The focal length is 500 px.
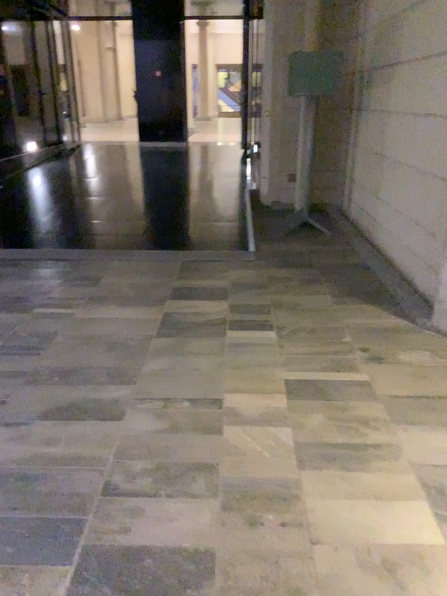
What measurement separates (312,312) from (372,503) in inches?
67.8

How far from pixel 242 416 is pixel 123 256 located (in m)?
2.74

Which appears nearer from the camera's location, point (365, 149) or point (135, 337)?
point (135, 337)

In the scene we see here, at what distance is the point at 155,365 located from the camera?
107 inches

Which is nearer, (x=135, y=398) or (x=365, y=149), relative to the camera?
(x=135, y=398)

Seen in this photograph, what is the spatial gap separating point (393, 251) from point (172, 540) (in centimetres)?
332

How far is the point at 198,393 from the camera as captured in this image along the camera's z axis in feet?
8.13

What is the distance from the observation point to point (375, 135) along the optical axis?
4746 mm

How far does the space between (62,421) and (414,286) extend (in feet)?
9.00

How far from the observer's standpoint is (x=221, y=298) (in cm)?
363

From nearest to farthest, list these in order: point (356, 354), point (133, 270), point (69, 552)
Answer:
point (69, 552) → point (356, 354) → point (133, 270)

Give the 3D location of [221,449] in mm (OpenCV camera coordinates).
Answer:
(-6, 661, 2072)

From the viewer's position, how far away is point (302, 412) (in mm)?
2314

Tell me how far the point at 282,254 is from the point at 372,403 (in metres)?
2.46

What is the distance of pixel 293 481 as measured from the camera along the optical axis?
1894 mm

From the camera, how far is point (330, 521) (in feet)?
5.63

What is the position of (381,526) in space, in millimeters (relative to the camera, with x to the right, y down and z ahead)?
(544, 802, 1691)

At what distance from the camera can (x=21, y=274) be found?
422 cm

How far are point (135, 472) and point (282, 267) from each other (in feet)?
8.79

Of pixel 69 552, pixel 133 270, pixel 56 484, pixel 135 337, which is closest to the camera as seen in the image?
pixel 69 552

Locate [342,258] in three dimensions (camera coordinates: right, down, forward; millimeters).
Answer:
(1091, -301, 4516)

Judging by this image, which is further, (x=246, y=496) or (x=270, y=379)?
(x=270, y=379)

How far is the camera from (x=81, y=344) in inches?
116
